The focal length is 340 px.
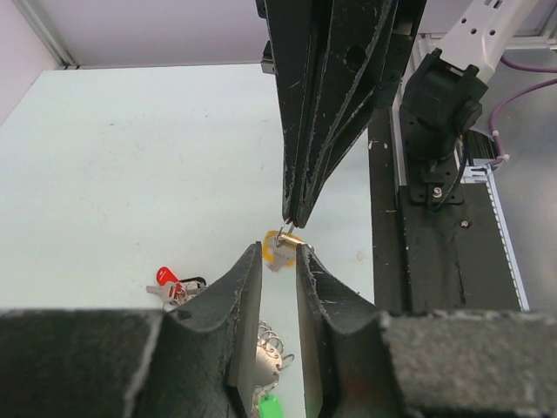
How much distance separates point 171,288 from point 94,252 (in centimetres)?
14.1

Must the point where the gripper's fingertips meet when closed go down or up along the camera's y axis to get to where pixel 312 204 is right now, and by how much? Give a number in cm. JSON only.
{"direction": "up", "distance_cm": 2.1}

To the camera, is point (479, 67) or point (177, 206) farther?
point (177, 206)

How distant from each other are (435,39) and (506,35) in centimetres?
34.9

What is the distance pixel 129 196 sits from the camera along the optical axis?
1.734ft

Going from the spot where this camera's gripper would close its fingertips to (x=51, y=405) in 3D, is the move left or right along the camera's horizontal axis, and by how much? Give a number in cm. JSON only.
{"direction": "left", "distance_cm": 1.8}

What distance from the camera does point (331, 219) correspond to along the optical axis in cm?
46.9

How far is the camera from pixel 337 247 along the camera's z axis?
44.4 cm

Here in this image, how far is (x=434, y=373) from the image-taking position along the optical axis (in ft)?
0.101

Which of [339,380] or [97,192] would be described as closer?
[339,380]

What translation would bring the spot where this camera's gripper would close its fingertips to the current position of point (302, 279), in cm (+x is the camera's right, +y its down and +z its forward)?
(0.9, 0.5, -3.5)

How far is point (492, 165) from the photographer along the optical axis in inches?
19.28

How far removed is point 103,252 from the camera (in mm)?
475

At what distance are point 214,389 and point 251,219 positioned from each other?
423mm

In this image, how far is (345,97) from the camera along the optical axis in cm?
13.5

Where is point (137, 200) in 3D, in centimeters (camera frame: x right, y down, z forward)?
(-22.2, -1.7, 52.1)

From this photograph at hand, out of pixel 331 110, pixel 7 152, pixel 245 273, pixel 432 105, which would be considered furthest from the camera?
pixel 7 152

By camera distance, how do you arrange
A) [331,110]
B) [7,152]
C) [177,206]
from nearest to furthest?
[331,110]
[177,206]
[7,152]

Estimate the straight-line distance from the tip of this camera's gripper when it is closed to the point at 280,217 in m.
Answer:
0.331

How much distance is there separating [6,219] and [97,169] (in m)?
0.150

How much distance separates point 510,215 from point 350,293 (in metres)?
0.455

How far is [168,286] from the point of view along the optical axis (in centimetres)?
42.9

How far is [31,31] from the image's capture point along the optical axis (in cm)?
72.8

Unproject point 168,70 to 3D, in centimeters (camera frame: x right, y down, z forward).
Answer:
(-23.7, -29.7, 70.9)

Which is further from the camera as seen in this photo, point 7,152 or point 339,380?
point 7,152

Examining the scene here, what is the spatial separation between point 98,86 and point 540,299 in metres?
0.827

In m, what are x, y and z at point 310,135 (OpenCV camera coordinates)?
(0.013, -0.033, 0.149)
